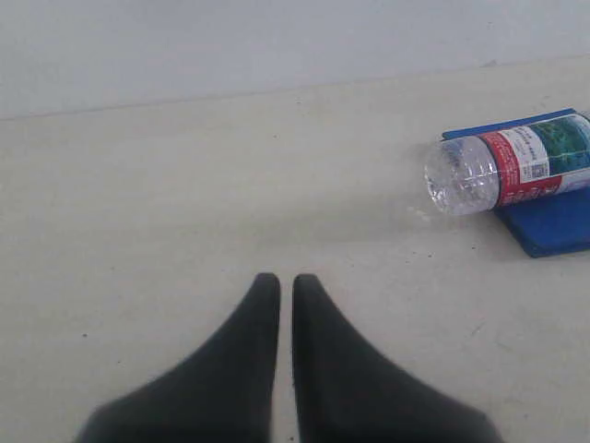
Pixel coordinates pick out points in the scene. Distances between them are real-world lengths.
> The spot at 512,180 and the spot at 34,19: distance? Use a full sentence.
As the crow flies, the spot at 512,180 to the spot at 34,19 is 0.542 m.
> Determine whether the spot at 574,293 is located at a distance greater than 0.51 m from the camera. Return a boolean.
False
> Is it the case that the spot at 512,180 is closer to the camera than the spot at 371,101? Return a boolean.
True
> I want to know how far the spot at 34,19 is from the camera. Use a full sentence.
The camera is separated from the spot at 34,19 by 0.536 m.
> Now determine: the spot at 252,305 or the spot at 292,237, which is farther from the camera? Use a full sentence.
Of the pair the spot at 252,305 and the spot at 292,237, the one farther out is the spot at 292,237.
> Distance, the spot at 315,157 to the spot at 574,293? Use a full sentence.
Going straight from the spot at 315,157 to the spot at 574,293 covers 0.260 m.
